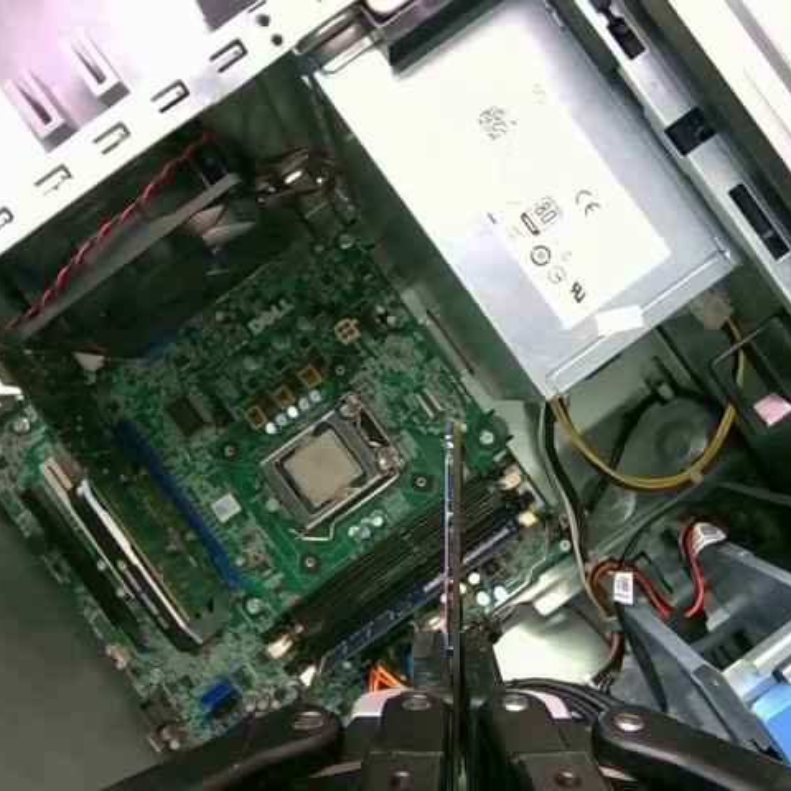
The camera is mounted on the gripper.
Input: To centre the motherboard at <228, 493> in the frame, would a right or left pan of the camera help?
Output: left
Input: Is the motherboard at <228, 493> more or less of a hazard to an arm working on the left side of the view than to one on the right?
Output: more
